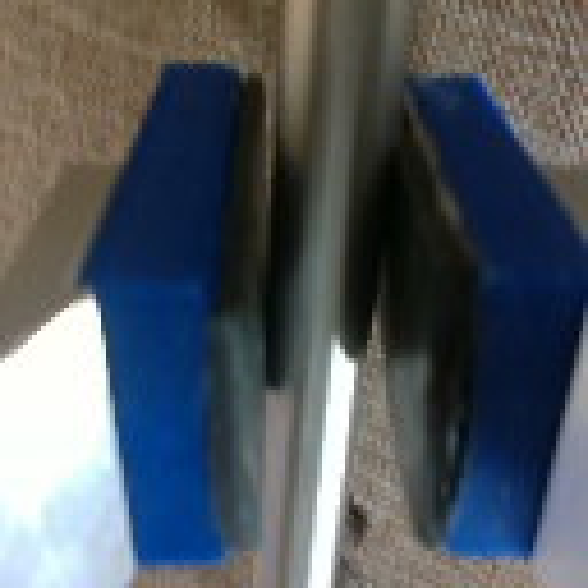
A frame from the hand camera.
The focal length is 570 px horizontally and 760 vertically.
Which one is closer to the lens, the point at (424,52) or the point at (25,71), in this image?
The nearer one is the point at (424,52).
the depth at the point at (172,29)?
It's about 28.1 cm away.
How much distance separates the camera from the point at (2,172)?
About 34.5 cm from the camera.
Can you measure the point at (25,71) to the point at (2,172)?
Around 5.2 cm, point to point.
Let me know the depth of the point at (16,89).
32.5 cm.
